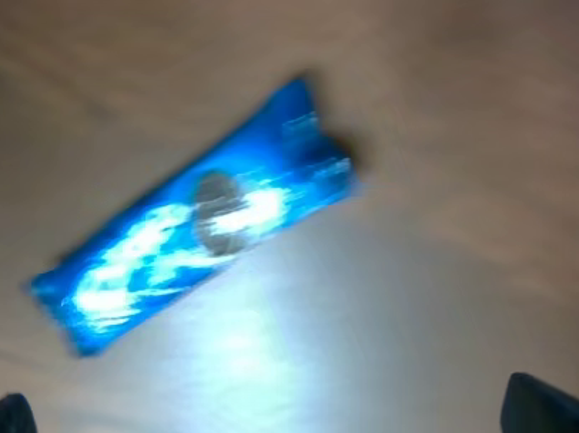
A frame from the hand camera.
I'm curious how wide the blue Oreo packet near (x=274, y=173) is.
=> 0.055 meters
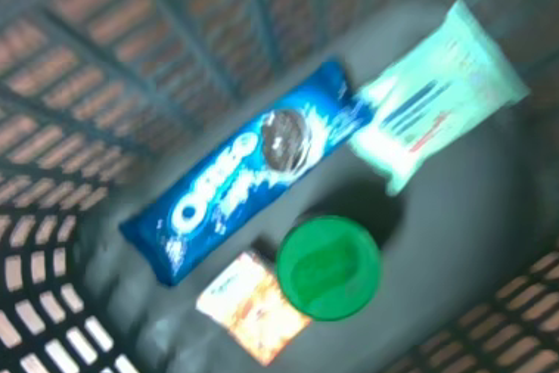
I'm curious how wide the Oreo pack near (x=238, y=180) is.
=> 0.055 meters
